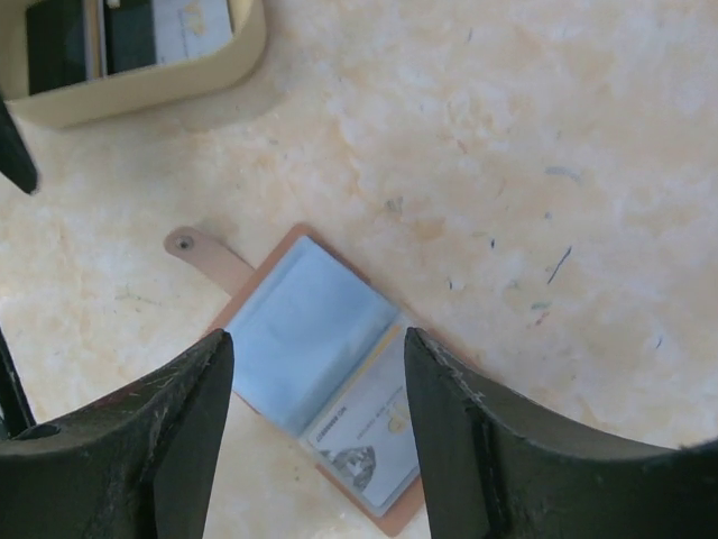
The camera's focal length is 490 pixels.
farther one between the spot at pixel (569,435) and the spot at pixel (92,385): the spot at pixel (92,385)
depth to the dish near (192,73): 29 centimetres
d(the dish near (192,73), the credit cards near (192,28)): 5 centimetres
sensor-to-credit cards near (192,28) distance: 31 centimetres
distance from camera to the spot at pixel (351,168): 30 centimetres
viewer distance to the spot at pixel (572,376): 28 centimetres
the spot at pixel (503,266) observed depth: 29 centimetres
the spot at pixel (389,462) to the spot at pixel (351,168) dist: 17 centimetres
